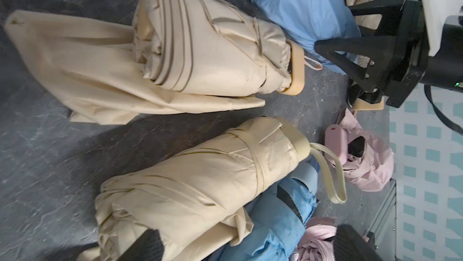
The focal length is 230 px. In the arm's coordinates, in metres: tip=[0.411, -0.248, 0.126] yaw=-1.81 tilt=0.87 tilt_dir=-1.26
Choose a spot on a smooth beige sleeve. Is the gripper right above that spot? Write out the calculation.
Smooth beige sleeve: at (82, 78)
Spot straight below the gripper: (172, 198)
Offset right in the picture ≈ -0.036 m
Offset up in the picture ≈ 0.065 m
Picture right, in the arm's axes = (cos(yaw), sin(yaw)) = (cos(-1.81), sin(-1.81)) = (-0.237, -0.972)
Picture up, in the arm's axes = (-sin(yaw), cos(yaw)) = (0.972, -0.237)
Move = offset right * picture right + offset up * picture up = -0.036 * (-0.237, -0.972) + 0.065 * (0.972, -0.237) = (0.072, 0.020) m
New position = tip + move = (0.411, -0.248) + (0.072, 0.020) = (0.483, -0.228) m
Distance to move = sqrt(0.072^2 + 0.020^2) = 0.075 m
Lined up (within 0.02 m)? 0.075 >= 0.02, so no
